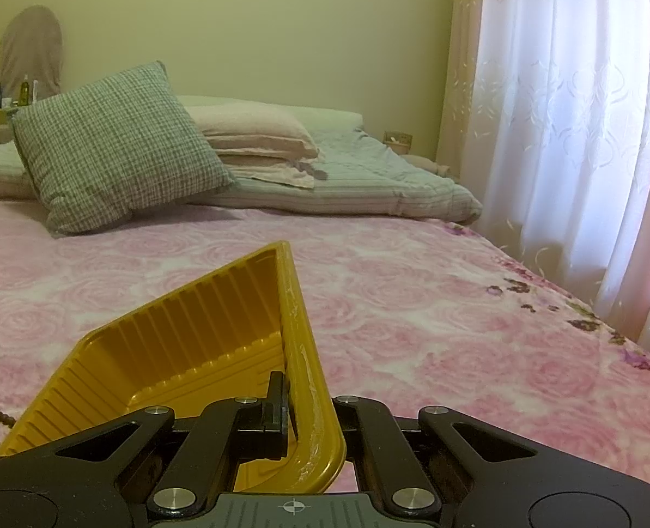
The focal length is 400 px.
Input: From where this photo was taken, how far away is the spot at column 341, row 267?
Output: 26.9 inches.
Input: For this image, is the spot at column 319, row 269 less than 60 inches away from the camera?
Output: Yes.
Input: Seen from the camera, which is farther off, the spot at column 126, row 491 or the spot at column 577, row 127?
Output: The spot at column 577, row 127.
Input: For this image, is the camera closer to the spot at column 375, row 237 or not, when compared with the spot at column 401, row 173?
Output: Yes.
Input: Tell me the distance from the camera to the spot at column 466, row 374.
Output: 16.1 inches.
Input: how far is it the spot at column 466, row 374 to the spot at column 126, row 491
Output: 16.1 inches.
